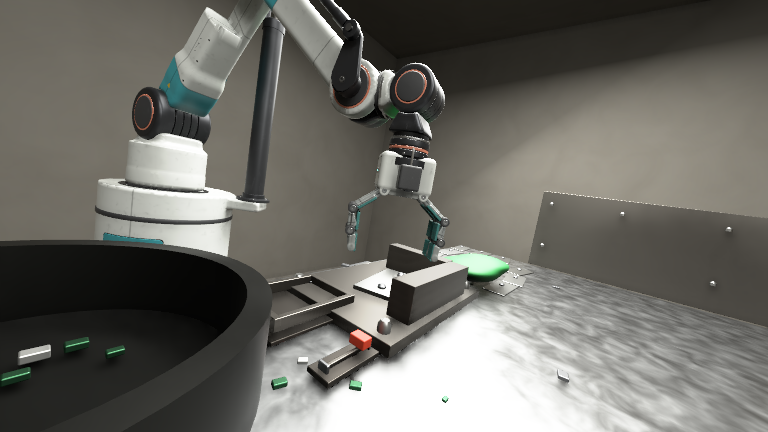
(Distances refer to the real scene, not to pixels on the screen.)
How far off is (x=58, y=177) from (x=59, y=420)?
2.188 m

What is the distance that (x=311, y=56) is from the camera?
1.527 feet

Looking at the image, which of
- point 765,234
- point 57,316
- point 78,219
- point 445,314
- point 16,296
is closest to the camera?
point 16,296

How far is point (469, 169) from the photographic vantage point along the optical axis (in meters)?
3.190

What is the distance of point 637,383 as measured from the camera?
54.9 centimetres

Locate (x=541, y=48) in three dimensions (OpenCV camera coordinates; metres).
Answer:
(1.614, -1.717, 2.767)

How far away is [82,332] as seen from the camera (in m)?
0.398

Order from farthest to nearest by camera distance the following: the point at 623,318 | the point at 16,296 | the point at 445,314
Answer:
the point at 623,318
the point at 445,314
the point at 16,296

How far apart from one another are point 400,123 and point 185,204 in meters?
0.570

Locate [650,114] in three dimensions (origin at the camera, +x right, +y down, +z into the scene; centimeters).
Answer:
(224.4, -85.5, 227.4)

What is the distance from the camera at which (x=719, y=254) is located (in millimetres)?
1213

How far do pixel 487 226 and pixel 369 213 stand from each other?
1.704m

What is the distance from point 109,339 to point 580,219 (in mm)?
1885

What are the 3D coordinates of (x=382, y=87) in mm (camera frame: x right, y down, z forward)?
(-2, -193, 405)

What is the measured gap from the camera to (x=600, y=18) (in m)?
2.457

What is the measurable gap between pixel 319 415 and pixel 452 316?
45.3 centimetres

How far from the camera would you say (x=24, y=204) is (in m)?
1.559

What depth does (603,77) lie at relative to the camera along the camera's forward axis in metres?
2.464

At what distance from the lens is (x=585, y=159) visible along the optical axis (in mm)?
2531

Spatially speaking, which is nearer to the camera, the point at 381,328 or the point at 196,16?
the point at 381,328

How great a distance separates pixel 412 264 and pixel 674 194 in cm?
261.3

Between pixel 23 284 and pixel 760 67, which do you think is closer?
pixel 23 284
